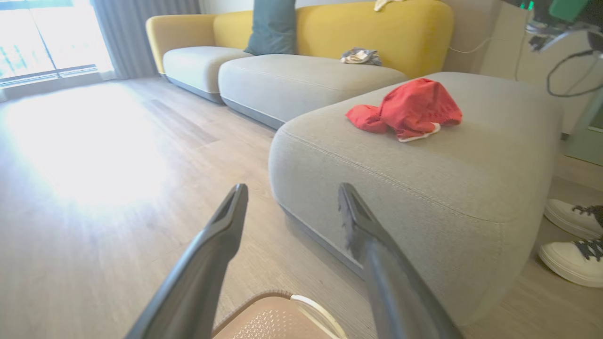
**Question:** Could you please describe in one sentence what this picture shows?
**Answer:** The picture shows two dark gripper fingers in front of a grey and yellow sofa with crumpled cloths and a teal cushion on it, in a bright room with a light wood-look floor, part of a basket at the bottom and a pair of shoes at the right edge.

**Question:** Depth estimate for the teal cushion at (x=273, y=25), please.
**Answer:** 5.3 feet

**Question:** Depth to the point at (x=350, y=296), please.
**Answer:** 1.9 feet

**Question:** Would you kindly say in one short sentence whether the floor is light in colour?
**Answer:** Yes, the floor is light in colour.

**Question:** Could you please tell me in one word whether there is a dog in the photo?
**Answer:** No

